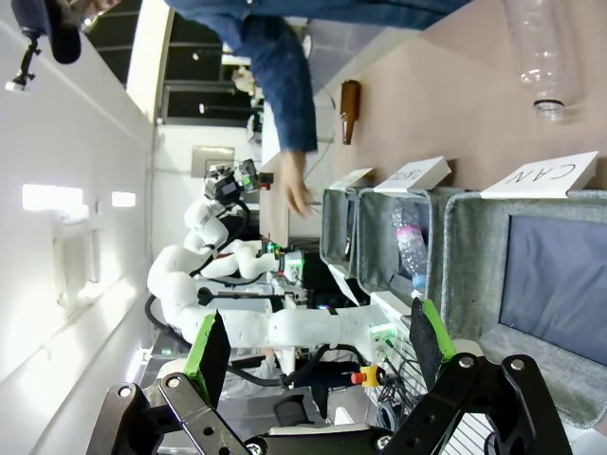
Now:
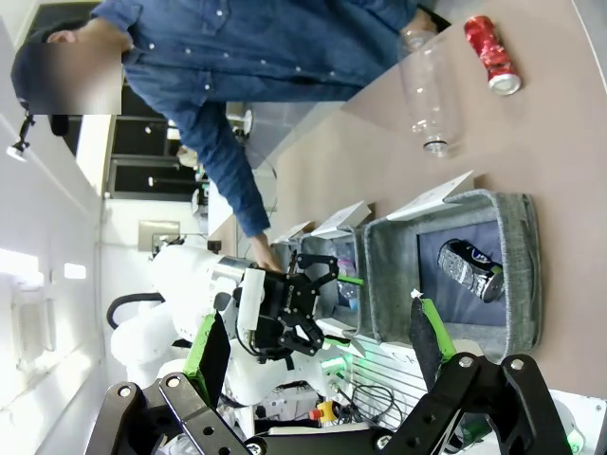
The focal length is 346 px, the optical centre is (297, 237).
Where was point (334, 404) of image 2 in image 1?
[379, 370]
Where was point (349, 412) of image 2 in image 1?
[393, 384]
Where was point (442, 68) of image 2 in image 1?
[556, 5]
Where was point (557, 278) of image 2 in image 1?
out of view
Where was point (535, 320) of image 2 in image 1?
out of view
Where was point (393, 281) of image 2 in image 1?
[472, 269]
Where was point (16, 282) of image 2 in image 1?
[58, 216]
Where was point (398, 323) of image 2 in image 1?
[471, 322]
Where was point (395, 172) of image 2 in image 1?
[485, 125]
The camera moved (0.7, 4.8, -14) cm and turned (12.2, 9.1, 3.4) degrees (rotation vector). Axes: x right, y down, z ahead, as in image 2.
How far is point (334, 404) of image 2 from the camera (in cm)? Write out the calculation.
In image 1: (379, 370)
Lens distortion: too large to triangulate
Depth by eye ≈ 103.3 cm
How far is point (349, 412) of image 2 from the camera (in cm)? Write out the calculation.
In image 1: (393, 384)
Lens distortion: too large to triangulate
Depth by eye ≈ 95.1 cm
